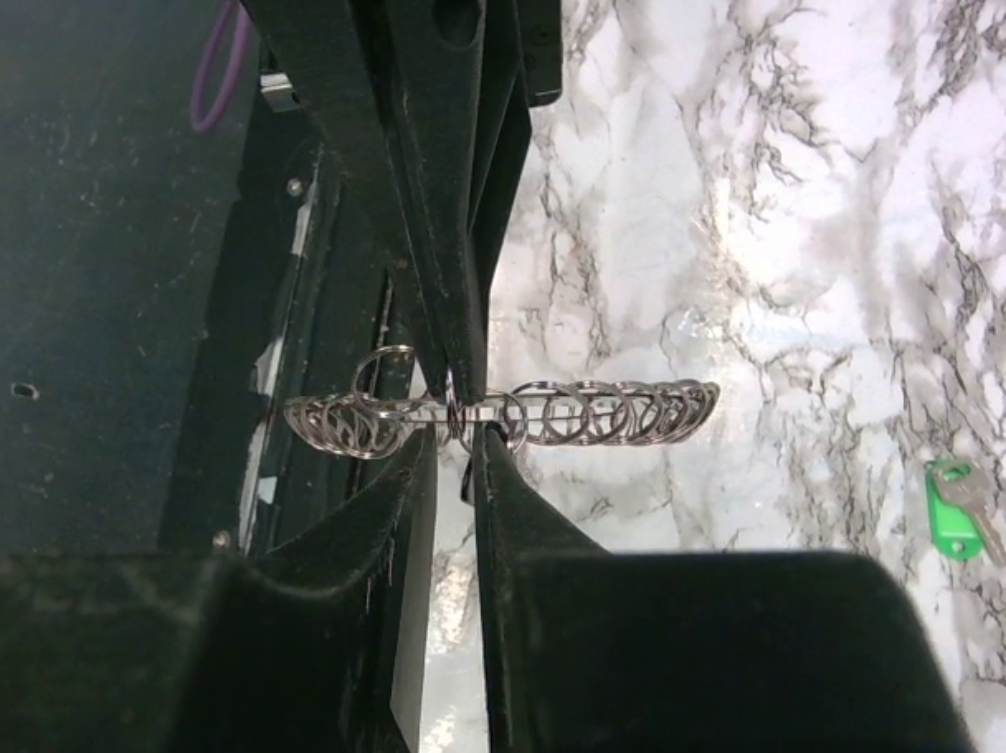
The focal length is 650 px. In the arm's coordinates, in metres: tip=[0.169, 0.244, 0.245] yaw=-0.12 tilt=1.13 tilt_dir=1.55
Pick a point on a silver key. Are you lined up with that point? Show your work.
Silver key: pixel (970, 492)
Spot straight below the gripper: (551, 493)
Gap right in the image ≈ 0.214 m
Gap up in the image ≈ -0.004 m
Image right, in the arm's axes = (cos(yaw), sin(yaw)) = (cos(-0.12), sin(-0.12)) = (0.993, -0.120)
Image up, in the arm's axes = (-sin(yaw), cos(yaw)) = (0.120, 0.993)
Move = gap right × image right + gap up × image up = 0.214 × (0.993, -0.120) + (-0.004) × (0.120, 0.993) = (0.212, -0.030) m
Target = tip + move = (0.169, 0.244) + (0.212, -0.030) = (0.381, 0.214) m
Length of the move = √(0.212² + (-0.030)²) = 0.214 m
Lined up (within 0.02 m)? 0.214 ≥ 0.02, so no
